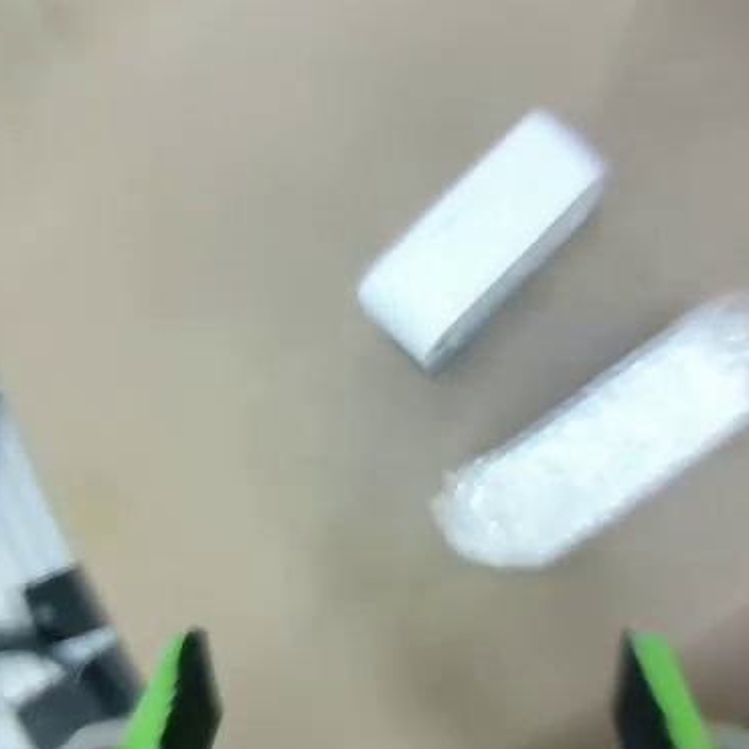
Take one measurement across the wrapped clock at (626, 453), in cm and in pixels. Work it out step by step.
Actual size ≈ 5.5 cm
Opposite edges: (583, 390), (652, 492)
Size in pixels = √((652 - 583)² + (492 - 390)²) = 123 px
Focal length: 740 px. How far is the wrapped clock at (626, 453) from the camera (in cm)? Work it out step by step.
Depth = focal length × actual size / size in pixels = 740 × 5.5 / 123 = 33.1 cm
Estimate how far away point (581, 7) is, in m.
0.404
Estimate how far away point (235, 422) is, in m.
0.425
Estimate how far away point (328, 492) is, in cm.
41.3
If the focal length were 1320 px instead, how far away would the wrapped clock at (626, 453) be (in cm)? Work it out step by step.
Depth = focal length × actual size / size in pixels = 1320 × 5.5 / 123 = 59.0 cm
